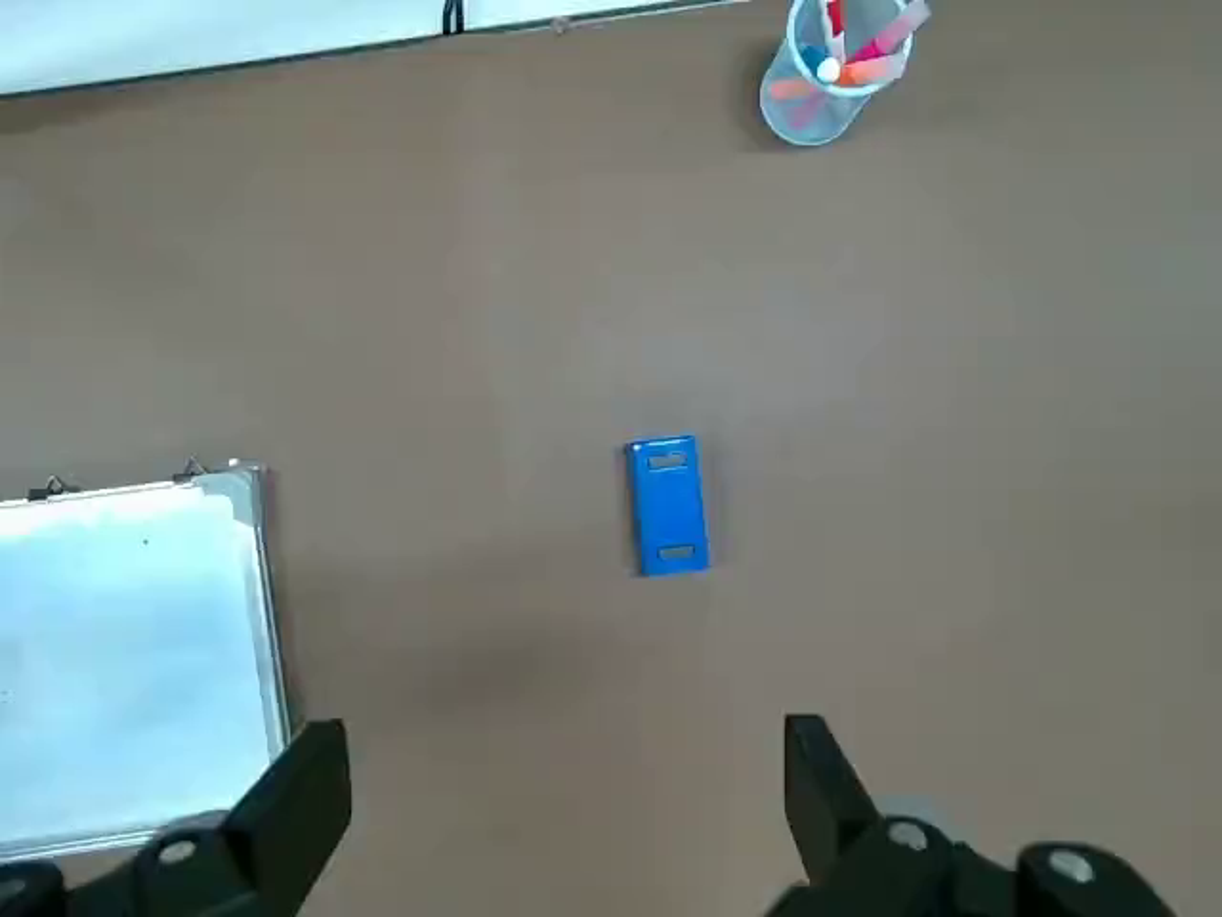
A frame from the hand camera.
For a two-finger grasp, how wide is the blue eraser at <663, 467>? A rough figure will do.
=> Looks like 5 centimetres.
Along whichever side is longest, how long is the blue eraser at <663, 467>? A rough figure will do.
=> Looks like 11 centimetres.
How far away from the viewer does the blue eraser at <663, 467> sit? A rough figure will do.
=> It's roughly 59 centimetres from the lens.
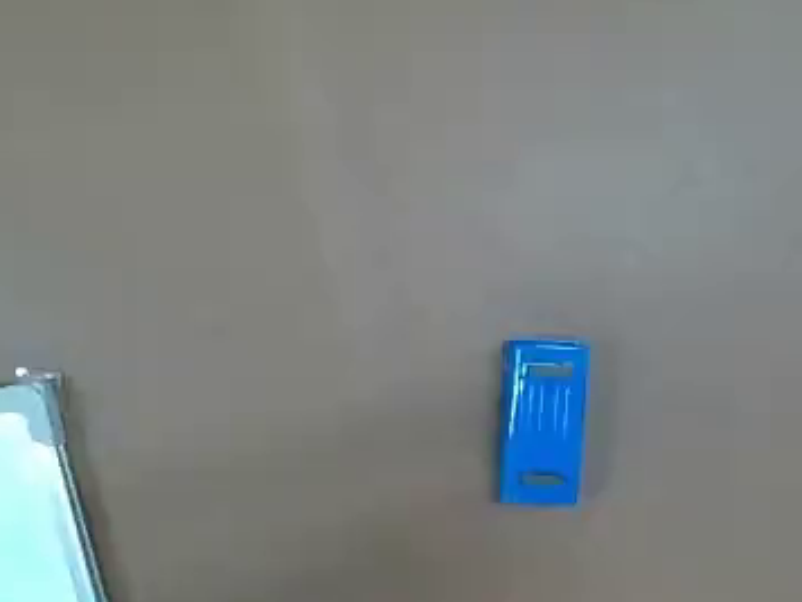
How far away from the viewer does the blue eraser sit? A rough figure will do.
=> It's roughly 57 centimetres from the lens.
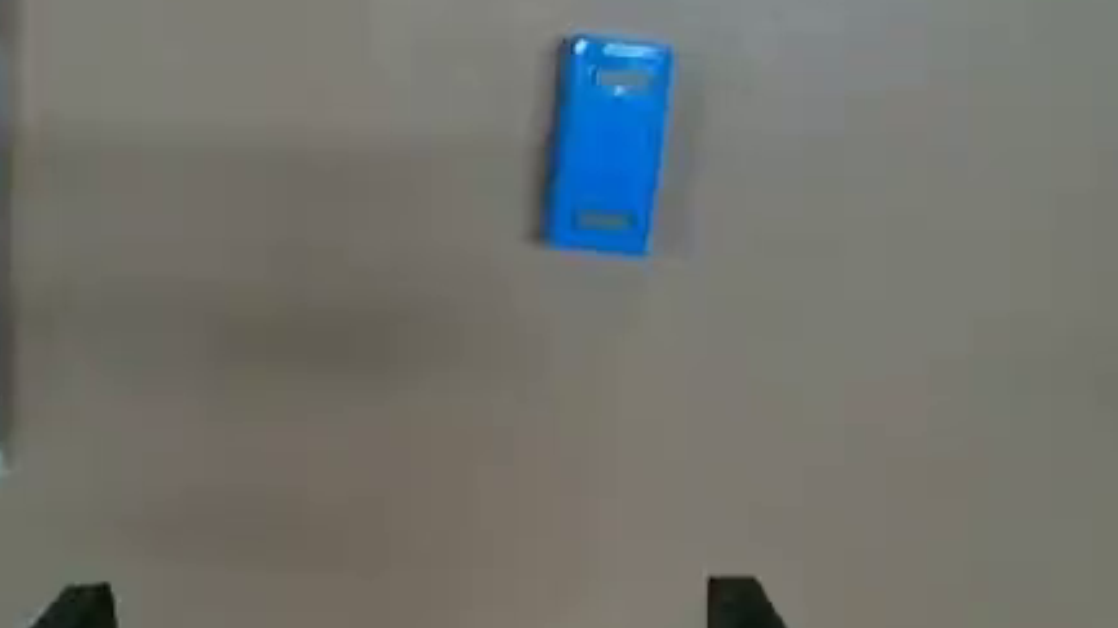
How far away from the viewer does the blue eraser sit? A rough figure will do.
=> It's roughly 50 centimetres from the lens.
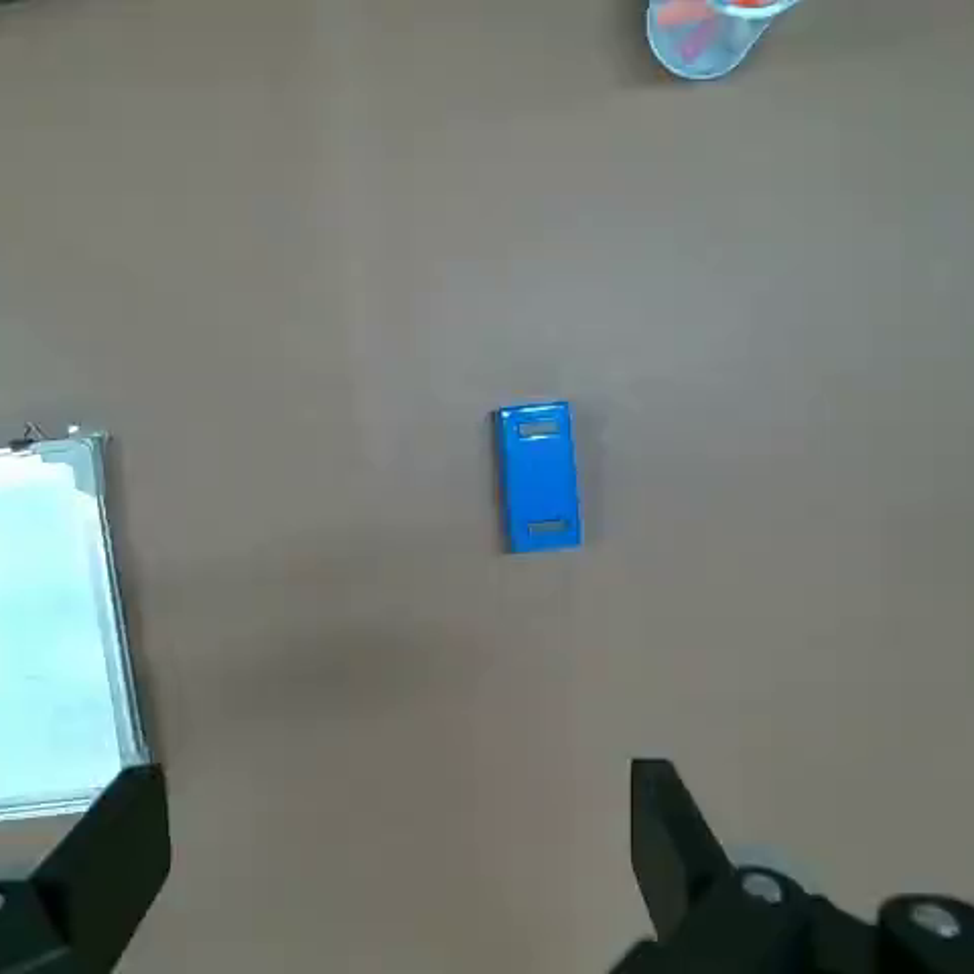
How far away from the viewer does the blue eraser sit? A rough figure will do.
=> It's roughly 58 centimetres from the lens.
